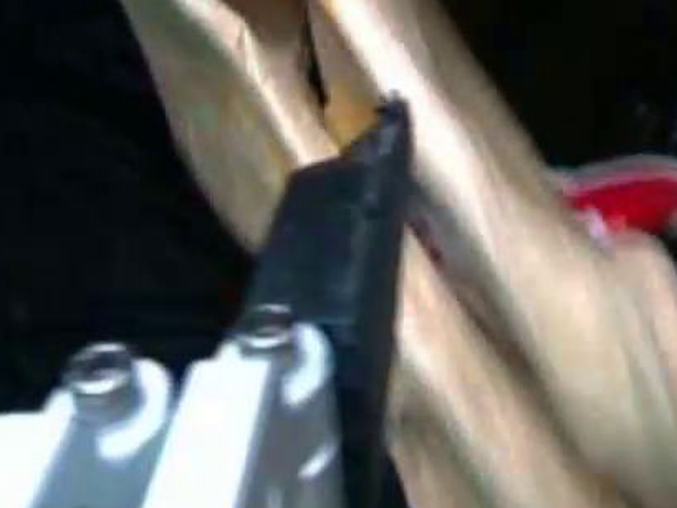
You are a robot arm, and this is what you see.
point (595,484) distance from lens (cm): 16.8
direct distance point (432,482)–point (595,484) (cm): 3.5
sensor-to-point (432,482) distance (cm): 17.8
